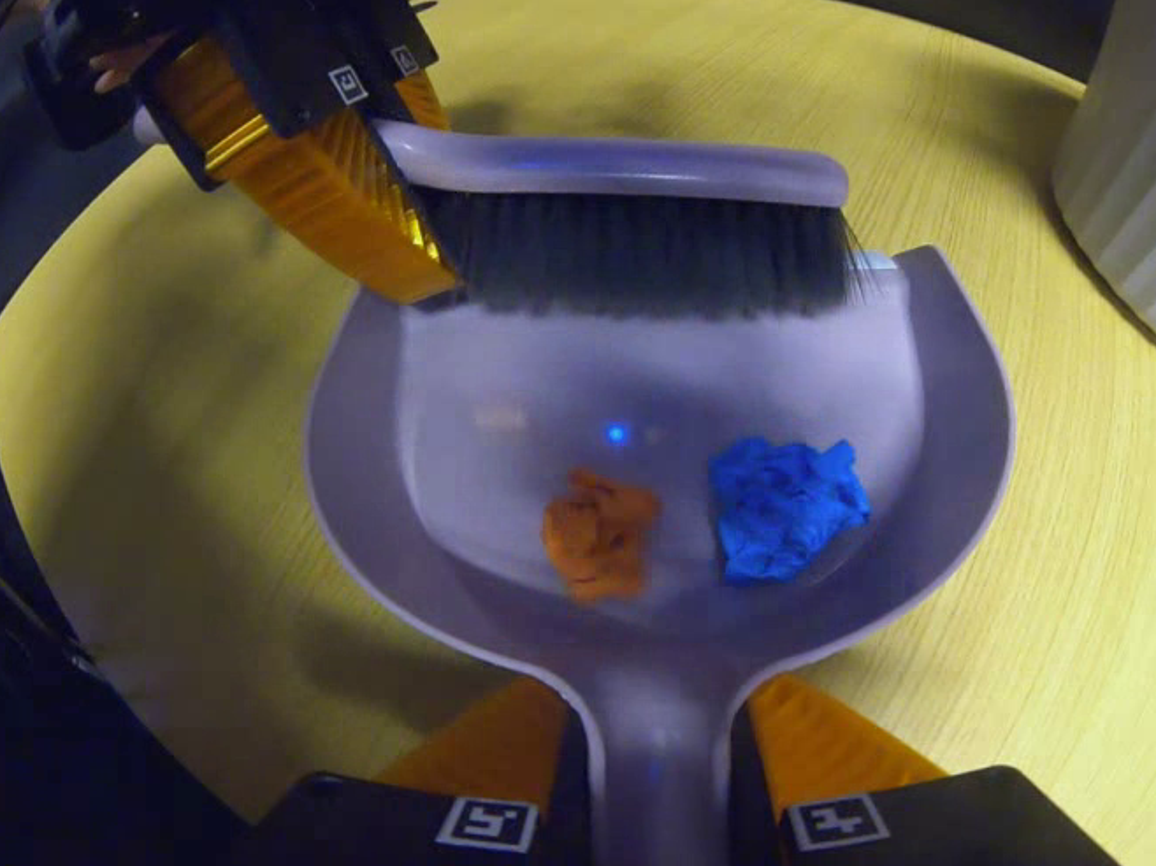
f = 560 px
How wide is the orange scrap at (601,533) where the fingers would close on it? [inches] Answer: The orange scrap at (601,533): about 1.1 inches.
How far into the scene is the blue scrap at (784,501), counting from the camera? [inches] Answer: That's 5.5 inches.
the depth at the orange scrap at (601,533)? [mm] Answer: I'd say 144 millimeters.
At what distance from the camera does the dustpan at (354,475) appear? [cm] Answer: Approximately 13.9 centimeters.
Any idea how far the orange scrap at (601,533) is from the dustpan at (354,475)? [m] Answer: Around 0.071 meters.
